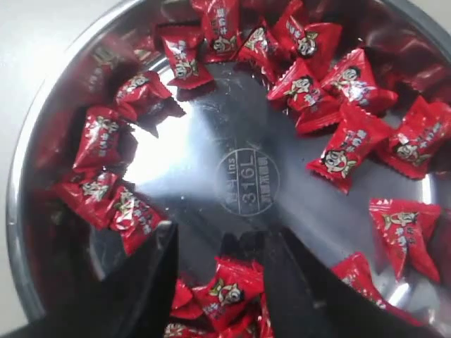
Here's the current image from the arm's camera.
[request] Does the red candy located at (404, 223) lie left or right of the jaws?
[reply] Right
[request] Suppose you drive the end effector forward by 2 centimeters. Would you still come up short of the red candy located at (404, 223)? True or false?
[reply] True
